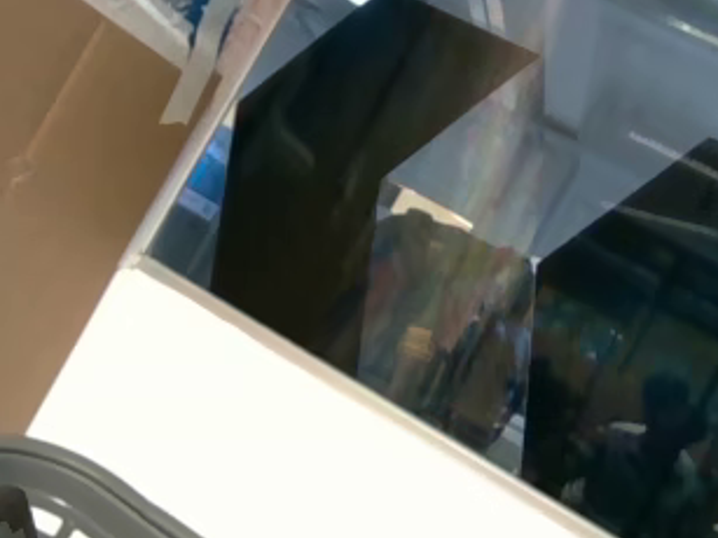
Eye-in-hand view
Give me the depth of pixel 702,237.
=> about 78 cm
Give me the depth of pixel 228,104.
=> about 88 cm
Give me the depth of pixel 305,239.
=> about 87 cm
